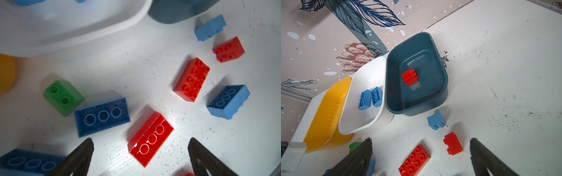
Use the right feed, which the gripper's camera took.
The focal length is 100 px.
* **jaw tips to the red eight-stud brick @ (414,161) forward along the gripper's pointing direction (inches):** 2.1
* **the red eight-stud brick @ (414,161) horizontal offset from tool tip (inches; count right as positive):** -0.5
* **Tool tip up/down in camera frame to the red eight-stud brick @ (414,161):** down
